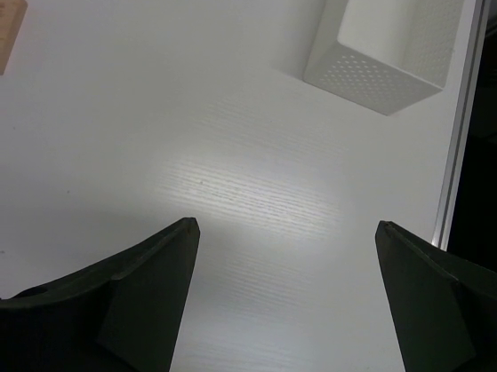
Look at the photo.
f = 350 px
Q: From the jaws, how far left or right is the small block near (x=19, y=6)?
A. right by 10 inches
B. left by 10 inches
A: B. left by 10 inches
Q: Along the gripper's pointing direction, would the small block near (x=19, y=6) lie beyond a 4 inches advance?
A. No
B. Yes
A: B. Yes
